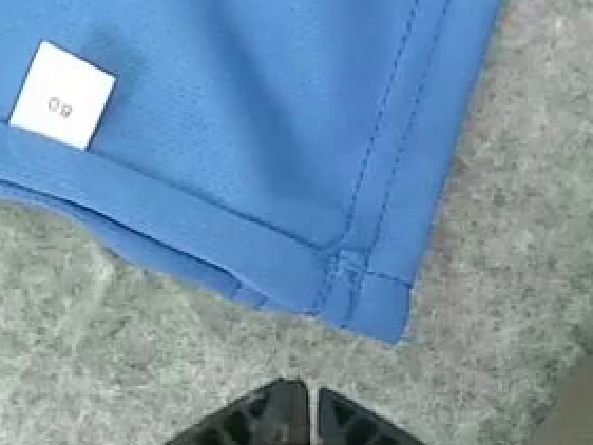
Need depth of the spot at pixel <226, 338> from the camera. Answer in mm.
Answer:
About 210 millimeters from the camera.
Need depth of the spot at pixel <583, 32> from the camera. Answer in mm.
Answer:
About 202 millimeters from the camera.
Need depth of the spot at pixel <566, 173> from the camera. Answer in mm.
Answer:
About 207 millimeters from the camera.
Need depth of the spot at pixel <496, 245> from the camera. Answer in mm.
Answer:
About 209 millimeters from the camera.
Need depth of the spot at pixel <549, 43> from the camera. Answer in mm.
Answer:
About 202 millimeters from the camera.
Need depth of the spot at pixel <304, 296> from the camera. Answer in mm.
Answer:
About 199 millimeters from the camera.
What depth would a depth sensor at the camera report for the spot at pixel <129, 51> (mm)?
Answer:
Its depth is about 194 millimeters.
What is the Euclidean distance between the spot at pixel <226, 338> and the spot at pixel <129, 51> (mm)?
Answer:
Around 64 millimeters.
